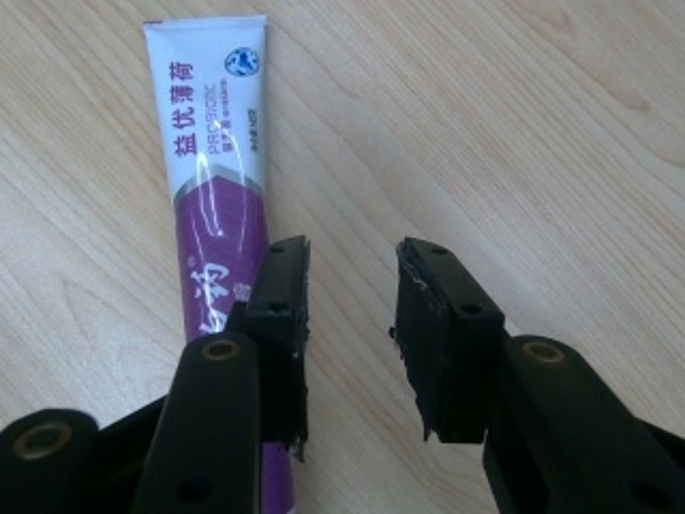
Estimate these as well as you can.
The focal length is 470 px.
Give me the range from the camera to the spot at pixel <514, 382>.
~6.9 cm.
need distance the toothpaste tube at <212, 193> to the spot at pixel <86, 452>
~10.8 cm.
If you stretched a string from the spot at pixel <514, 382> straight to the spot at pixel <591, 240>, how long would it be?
~15.2 cm.
